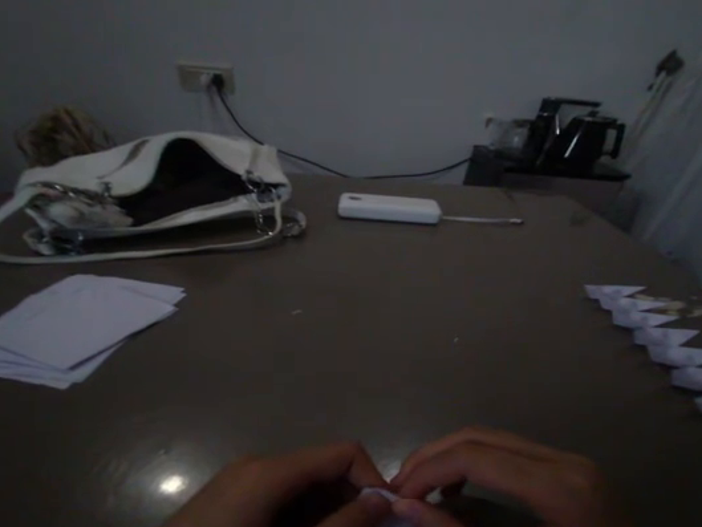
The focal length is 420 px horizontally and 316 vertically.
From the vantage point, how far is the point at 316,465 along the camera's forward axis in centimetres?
16.4

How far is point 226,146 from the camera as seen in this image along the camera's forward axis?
1.814 feet

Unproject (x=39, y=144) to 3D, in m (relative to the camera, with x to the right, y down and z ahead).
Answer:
(-0.862, -0.432, 1.273)

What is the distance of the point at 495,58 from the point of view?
1.38 meters

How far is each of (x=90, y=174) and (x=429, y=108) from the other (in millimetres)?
1202

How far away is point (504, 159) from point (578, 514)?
4.524 ft

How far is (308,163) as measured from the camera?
1532 millimetres

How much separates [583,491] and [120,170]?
1.950 feet

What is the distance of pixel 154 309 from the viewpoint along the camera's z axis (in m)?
0.36

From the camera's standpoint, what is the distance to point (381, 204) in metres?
0.63

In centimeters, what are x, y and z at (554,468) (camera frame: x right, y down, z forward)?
(7.5, 10.1, 14.3)

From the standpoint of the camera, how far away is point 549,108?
1341 mm

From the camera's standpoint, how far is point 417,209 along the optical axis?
629 mm

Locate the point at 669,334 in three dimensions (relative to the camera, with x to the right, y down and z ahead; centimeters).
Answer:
(29.0, 8.7, 36.7)

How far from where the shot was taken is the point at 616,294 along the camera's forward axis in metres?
0.44
